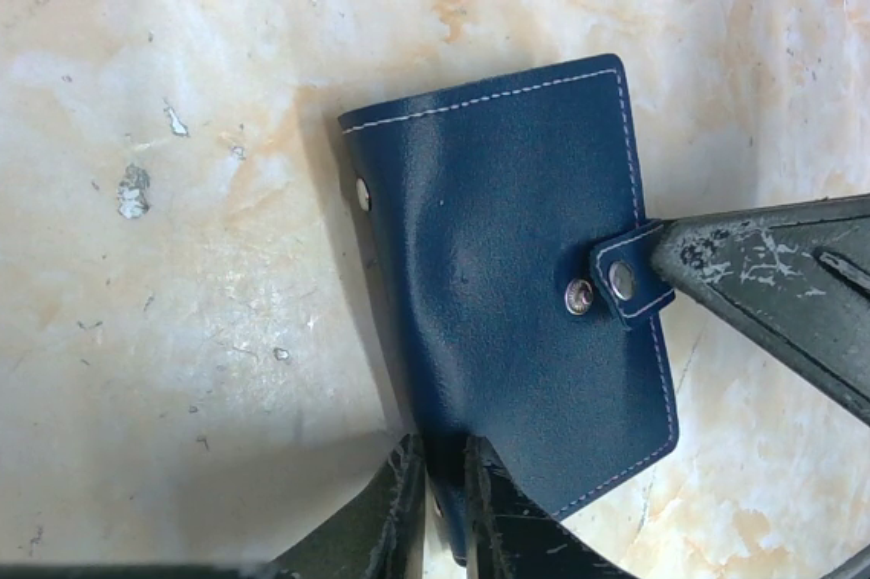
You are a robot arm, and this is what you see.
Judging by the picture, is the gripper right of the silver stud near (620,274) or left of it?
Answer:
left
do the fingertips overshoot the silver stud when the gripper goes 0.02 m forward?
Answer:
no
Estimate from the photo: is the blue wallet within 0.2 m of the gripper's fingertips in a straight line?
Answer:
yes
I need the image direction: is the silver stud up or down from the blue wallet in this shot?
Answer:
down
